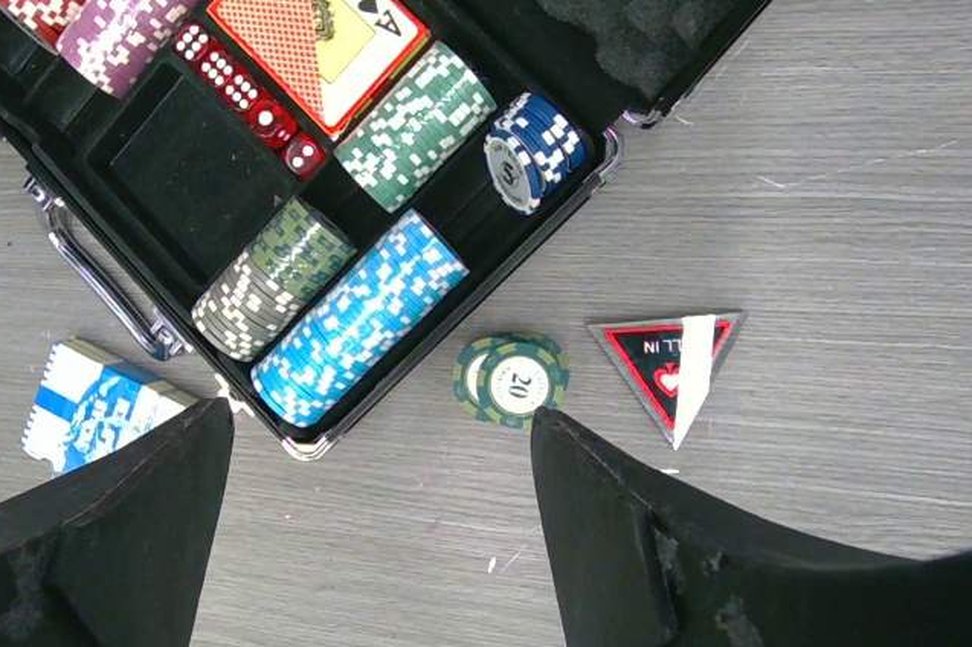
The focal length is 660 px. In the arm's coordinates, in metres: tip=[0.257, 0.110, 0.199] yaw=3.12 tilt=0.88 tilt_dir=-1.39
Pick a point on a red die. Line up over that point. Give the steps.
Red die: at (302, 157)
Going straight down, the gripper lands at: (466, 369)
Gap right in the picture ≈ -0.078 m
Gap up in the picture ≈ 0.100 m
Picture right, in the arm's axes = (cos(yaw), sin(yaw)) = (cos(3.12), sin(3.12)) = (-1.000, 0.022)
Picture up, in the arm's axes = (-sin(yaw), cos(yaw)) = (-0.022, -1.000)
Move = gap right × picture right + gap up × picture up = -0.078 × (-1.000, 0.022) + 0.100 × (-0.022, -1.000) = (0.076, -0.102) m
New position = tip + move = (0.257, 0.110) + (0.076, -0.102) = (0.333, 0.008) m
Distance to move = √(0.076² + (-0.102)²) = 0.127 m
Lined up already (within 0.02 m)? 0.127 ≥ 0.02, so no
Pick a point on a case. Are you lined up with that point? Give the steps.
Case: at (150, 165)
Going straight down, the gripper lands at: (466, 369)
Gap right in the picture ≈ -0.171 m
Gap up in the picture ≈ 0.105 m
Picture right, in the arm's axes = (cos(yaw), sin(yaw)) = (cos(3.12), sin(3.12)) = (-1.000, 0.022)
Picture up, in the arm's axes = (-sin(yaw), cos(yaw)) = (-0.022, -1.000)
Move = gap right × picture right + gap up × picture up = -0.171 × (-1.000, 0.022) + 0.105 × (-0.022, -1.000) = (0.169, -0.109) m
New position = tip + move = (0.257, 0.110) + (0.169, -0.109) = (0.426, 0.001) m
Distance to move = √(0.169² + (-0.109)²) = 0.201 m
Lined up (within 0.02 m)? 0.201 ≥ 0.02, so no
